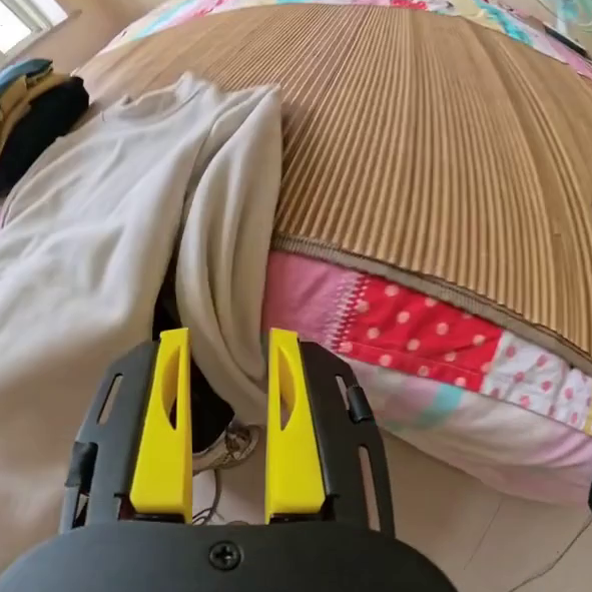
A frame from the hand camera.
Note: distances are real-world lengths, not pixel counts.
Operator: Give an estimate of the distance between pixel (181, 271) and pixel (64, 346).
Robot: 10.4 cm
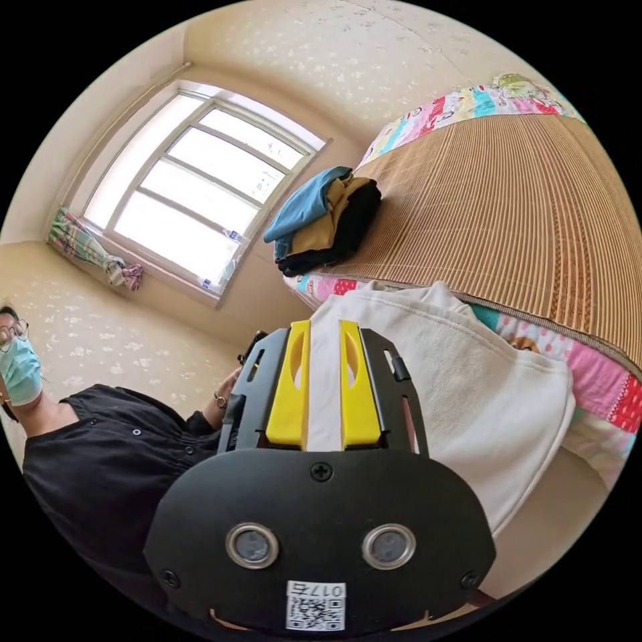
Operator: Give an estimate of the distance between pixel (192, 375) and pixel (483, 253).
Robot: 125.7 cm
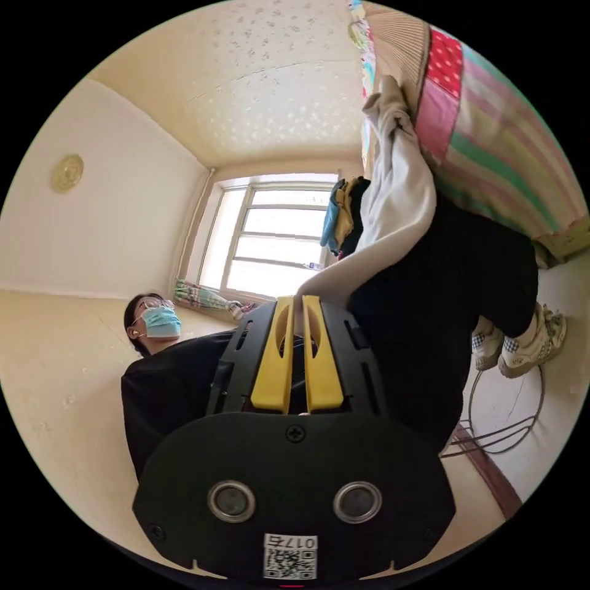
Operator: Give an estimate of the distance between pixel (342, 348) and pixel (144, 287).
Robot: 312.1 cm
